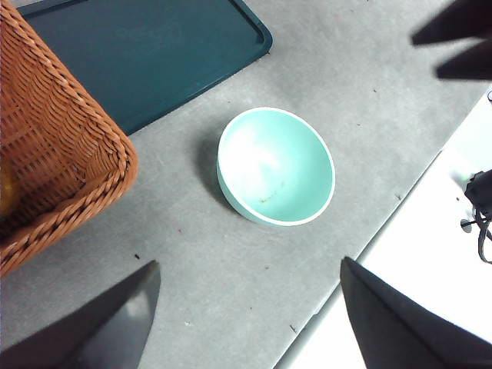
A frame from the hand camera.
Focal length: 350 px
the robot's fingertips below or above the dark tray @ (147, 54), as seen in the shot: Below.
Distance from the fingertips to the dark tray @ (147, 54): 12.8 in.
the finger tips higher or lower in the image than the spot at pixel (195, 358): Higher.
